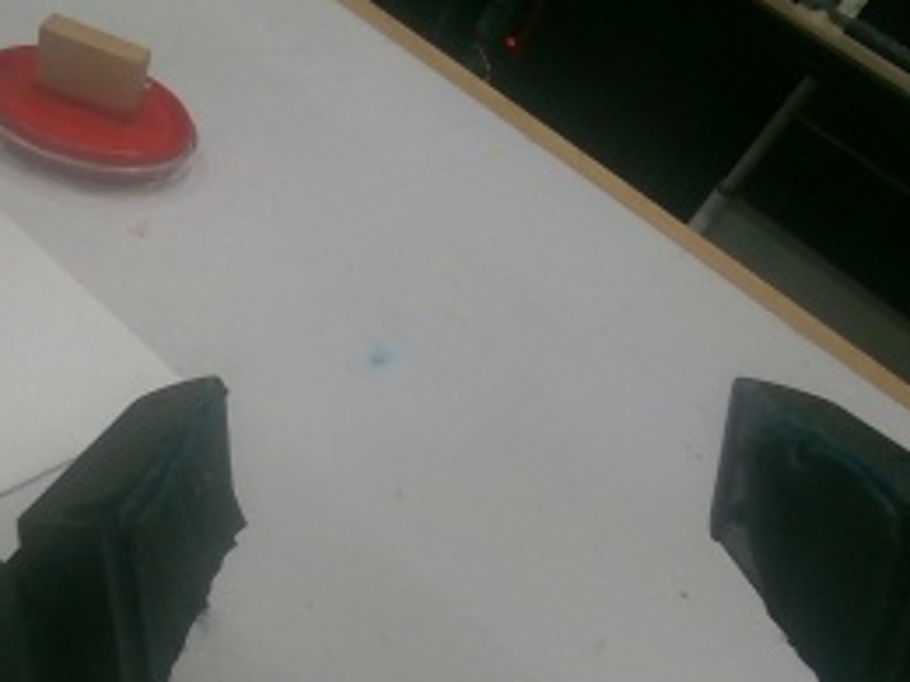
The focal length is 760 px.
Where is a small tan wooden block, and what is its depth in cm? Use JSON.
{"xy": [89, 64], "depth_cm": 26.9}
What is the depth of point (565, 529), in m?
0.247
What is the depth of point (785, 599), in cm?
8.6
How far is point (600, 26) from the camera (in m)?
1.635
